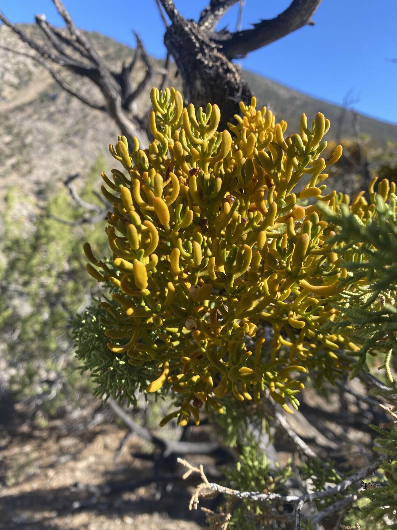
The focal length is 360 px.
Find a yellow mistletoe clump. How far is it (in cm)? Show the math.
Position in the image: (222, 255)
Edge pixels: (209, 104), (238, 398)
Apparent size = sqrt((238 - 209)^2 + (398 - 104)^2) = 295 px
Actual size: about 18.0 cm
Distance = focal length * actual size / apparent size = 360 * 18.0 / 295 = 22.0 cm
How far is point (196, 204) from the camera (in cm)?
22.1
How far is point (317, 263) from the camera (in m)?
0.21
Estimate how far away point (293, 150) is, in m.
0.21
